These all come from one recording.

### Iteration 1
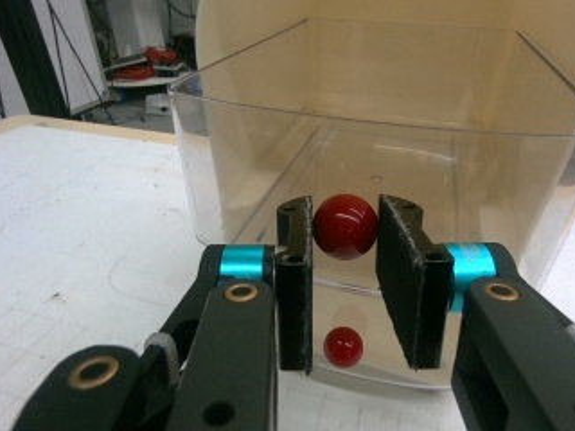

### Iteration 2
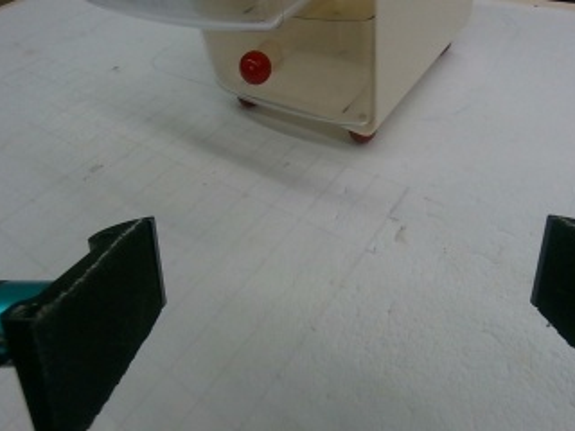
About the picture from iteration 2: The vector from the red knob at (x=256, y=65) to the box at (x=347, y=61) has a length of 0.048 m.
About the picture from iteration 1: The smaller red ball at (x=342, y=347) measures 0.016 m across.
